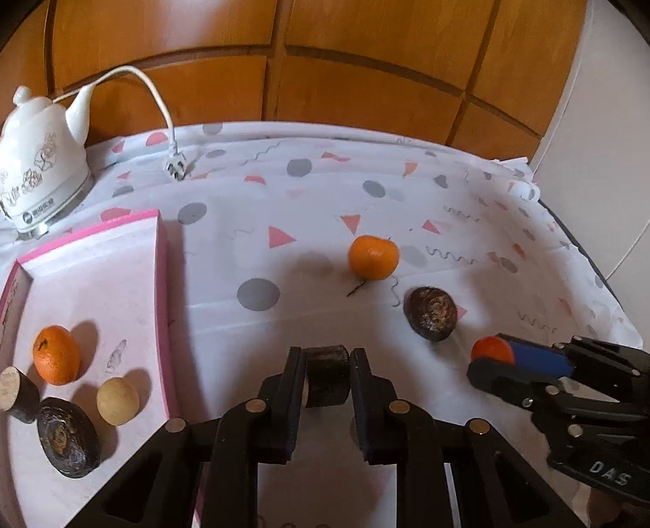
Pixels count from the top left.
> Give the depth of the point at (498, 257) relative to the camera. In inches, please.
11.5 in.
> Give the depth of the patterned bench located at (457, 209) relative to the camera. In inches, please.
13.9 in.
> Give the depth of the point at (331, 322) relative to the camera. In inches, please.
7.1 in.
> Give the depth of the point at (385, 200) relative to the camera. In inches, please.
12.5 in.
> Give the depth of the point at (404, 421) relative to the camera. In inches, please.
2.6 in.
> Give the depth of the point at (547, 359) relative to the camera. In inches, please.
4.1 in.
